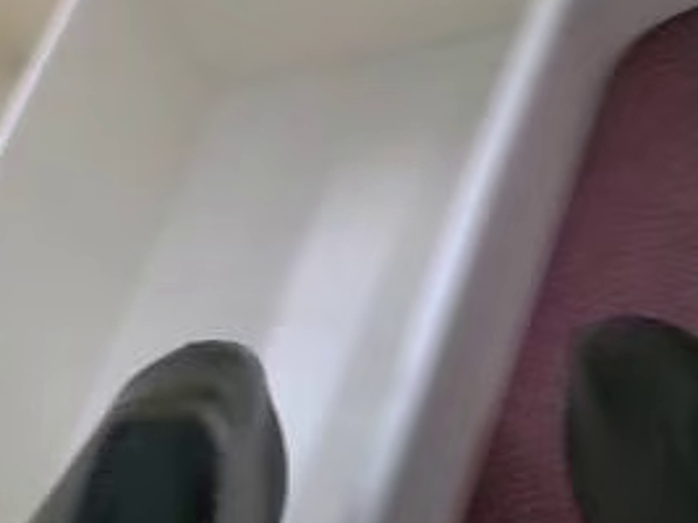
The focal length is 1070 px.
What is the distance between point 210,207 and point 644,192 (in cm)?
6.4

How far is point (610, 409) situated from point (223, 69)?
0.337ft

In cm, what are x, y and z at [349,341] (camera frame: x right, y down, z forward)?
(0.0, 1.1, 14.2)

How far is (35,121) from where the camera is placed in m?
0.144

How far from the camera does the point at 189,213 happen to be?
16.4 cm

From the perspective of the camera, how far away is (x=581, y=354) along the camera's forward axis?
0.299 feet

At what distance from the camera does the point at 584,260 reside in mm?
137

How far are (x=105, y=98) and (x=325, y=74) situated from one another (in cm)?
3.5

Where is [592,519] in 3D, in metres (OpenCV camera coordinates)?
(0.021, 0.022, 0.090)

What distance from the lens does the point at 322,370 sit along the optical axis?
0.140 meters

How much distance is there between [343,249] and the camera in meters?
0.152

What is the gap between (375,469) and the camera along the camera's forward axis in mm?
102

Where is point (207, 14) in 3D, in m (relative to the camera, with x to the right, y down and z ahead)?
(-0.021, -0.037, 0.160)

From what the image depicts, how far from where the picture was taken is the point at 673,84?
14.3cm

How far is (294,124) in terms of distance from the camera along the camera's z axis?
16.6cm
